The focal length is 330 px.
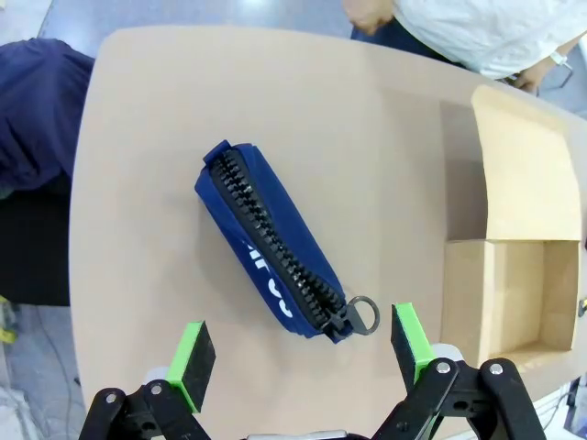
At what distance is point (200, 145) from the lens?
0.373m

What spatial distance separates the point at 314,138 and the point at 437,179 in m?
0.184

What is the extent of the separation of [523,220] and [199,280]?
41.5 cm

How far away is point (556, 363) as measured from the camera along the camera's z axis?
1.572 feet

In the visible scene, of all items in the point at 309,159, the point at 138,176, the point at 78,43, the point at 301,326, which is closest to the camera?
the point at 301,326

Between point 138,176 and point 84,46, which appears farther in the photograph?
point 84,46

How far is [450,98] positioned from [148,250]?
479 millimetres

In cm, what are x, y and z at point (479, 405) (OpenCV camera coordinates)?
(5.8, 5.7, 8.2)

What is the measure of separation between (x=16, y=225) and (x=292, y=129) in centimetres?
83.2

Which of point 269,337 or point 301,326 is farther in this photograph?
point 269,337

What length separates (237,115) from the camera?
385 mm

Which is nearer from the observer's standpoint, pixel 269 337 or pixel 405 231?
pixel 269 337

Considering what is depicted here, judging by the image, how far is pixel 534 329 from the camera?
464 mm

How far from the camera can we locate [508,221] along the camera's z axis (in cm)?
36.0

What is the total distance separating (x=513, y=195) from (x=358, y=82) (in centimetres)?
25.8

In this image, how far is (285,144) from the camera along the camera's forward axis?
15.54 inches

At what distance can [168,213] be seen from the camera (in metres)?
0.361

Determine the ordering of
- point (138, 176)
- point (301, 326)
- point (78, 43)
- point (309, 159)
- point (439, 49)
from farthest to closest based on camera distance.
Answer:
point (78, 43) → point (439, 49) → point (309, 159) → point (138, 176) → point (301, 326)

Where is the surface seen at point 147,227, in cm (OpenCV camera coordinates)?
(-16.7, 0.3, 35.5)

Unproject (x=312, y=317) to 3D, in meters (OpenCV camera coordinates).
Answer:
(0.017, 0.084, 0.294)

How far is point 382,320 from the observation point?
406mm

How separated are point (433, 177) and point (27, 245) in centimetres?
96.8

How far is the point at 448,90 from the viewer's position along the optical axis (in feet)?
1.492
